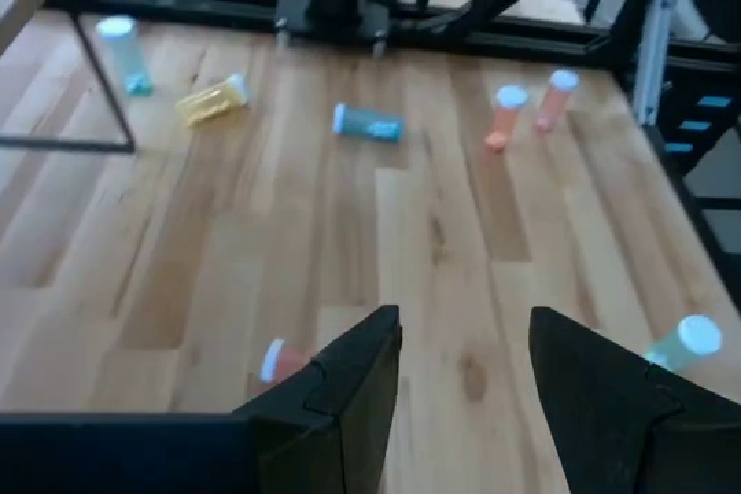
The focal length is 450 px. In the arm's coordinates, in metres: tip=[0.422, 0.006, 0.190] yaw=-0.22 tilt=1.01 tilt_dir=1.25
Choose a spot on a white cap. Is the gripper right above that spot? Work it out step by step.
White cap: at (699, 334)
Where the gripper would land: (398, 482)
Gap right in the picture ≈ 0.192 m
Gap up in the picture ≈ 0.083 m
Picture right, in the arm's axes = (cos(yaw), sin(yaw)) = (cos(-0.22), sin(-0.22)) = (0.976, -0.218)
Picture up, in the arm's axes = (-sin(yaw), cos(yaw)) = (0.218, 0.976)
Move = gap right · picture right + gap up · picture up = 0.192 · (0.976, -0.218) + 0.083 · (0.218, 0.976) = (0.205, 0.039) m
Goal = tip + move = (0.422, 0.006) + (0.205, 0.039) = (0.627, 0.045) m
Distance to move = √(0.205² + 0.039²) = 0.209 m
Lined up (within 0.02 m)? 0.209 ≥ 0.02, so no
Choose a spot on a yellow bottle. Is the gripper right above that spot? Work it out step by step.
Yellow bottle: at (224, 96)
Where the gripper would land: (398, 482)
Gap right in the picture ≈ -0.181 m
Gap up in the picture ≈ 0.314 m
Picture right, in the arm's axes = (cos(yaw), sin(yaw)) = (cos(-0.22), sin(-0.22)) = (0.976, -0.218)
Picture up, in the arm's axes = (-sin(yaw), cos(yaw)) = (0.218, 0.976)
Move = gap right · picture right + gap up · picture up = -0.181 · (0.976, -0.218) + 0.314 · (0.218, 0.976) = (-0.108, 0.346) m
Goal = tip + move = (0.422, 0.006) + (-0.108, 0.346) = (0.314, 0.352) m
Distance to move = √((-0.108)² + 0.346²) = 0.362 m
Lined up (within 0.02 m)? 0.362 ≥ 0.02, so no
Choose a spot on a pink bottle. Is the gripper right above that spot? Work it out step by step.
Pink bottle: at (564, 80)
Where the gripper would land: (398, 482)
Gap right in the picture ≈ 0.143 m
Gap up in the picture ≈ 0.354 m
Picture right, in the arm's axes = (cos(yaw), sin(yaw)) = (cos(-0.22), sin(-0.22)) = (0.976, -0.218)
Picture up, in the arm's axes = (-sin(yaw), cos(yaw)) = (0.218, 0.976)
Move = gap right · picture right + gap up · picture up = 0.143 · (0.976, -0.218) + 0.354 · (0.218, 0.976) = (0.217, 0.314) m
Goal = tip + move = (0.422, 0.006) + (0.217, 0.314) = (0.639, 0.320) m
Distance to move = √(0.217² + 0.314²) = 0.382 m
Lined up (within 0.02 m)? 0.382 ≥ 0.02, so no
